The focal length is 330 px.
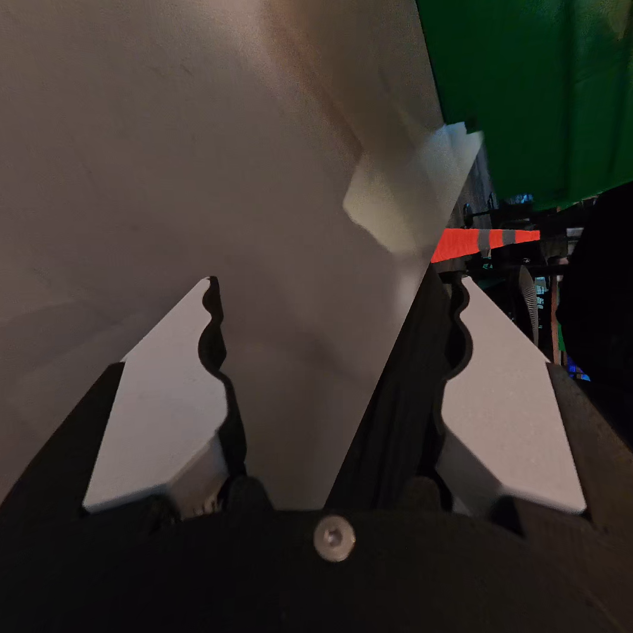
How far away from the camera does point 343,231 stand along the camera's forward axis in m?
0.26

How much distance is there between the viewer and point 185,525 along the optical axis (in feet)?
0.17

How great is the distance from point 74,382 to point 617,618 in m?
0.15

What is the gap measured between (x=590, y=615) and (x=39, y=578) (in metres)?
0.08

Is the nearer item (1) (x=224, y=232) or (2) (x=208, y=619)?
(2) (x=208, y=619)

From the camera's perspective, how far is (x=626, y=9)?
146 mm

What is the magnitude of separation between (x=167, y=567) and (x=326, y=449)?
199 millimetres

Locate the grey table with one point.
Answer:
[111,125]

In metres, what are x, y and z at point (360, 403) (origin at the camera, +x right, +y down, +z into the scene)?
(0.037, 0.070, 0.272)

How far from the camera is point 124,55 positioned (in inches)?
5.36

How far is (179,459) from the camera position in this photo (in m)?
0.07

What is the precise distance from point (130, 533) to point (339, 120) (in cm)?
27.8

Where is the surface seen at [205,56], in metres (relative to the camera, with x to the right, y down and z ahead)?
(-0.054, -0.129, 0.164)

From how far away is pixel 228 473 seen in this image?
76mm

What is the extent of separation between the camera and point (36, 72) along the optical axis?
11.5 centimetres

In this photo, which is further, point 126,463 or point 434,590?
point 126,463

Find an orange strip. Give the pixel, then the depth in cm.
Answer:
(480, 240), 170.9 cm

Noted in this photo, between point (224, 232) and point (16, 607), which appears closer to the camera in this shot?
point (16, 607)

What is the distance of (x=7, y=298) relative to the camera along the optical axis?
11.1 centimetres

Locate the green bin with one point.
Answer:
(541, 60)
